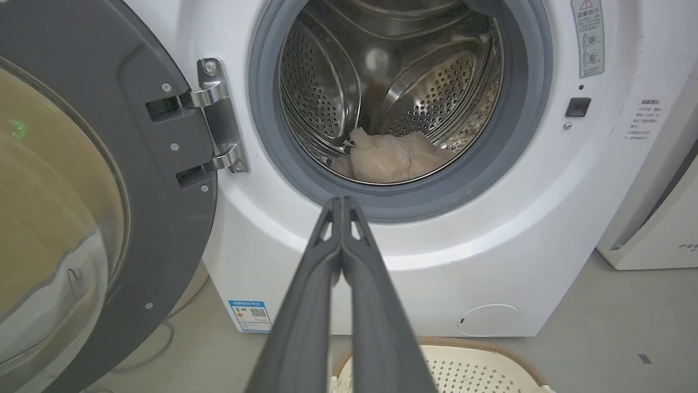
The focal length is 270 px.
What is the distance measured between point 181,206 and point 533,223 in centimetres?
44.4

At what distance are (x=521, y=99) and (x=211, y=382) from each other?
69.7cm

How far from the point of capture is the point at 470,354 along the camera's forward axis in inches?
16.46

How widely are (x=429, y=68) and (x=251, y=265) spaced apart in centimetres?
55.8

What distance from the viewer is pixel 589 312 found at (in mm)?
603

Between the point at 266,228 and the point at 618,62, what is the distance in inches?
18.28

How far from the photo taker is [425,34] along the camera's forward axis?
1.850ft

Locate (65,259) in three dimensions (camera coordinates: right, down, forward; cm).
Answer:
(-20.7, 4.6, 18.8)

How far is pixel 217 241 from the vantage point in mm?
415

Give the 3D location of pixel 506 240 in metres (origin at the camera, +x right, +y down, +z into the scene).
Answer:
(0.225, 0.063, 0.389)

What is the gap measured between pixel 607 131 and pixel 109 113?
0.50 meters

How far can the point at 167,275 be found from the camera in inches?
12.33

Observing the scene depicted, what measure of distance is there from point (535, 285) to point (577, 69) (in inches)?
13.16

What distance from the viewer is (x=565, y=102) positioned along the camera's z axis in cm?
29.8

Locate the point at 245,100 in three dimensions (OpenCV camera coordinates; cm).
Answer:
(-12.3, -11.3, 31.4)

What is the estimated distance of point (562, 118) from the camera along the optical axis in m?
0.31

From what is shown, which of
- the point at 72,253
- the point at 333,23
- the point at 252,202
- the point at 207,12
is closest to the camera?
the point at 72,253

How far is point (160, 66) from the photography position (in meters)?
0.23

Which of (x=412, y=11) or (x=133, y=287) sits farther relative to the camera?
(x=412, y=11)

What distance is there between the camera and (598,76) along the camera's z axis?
280mm

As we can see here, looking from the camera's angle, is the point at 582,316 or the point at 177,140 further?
the point at 582,316

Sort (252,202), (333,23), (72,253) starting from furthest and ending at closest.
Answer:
(333,23) > (252,202) > (72,253)
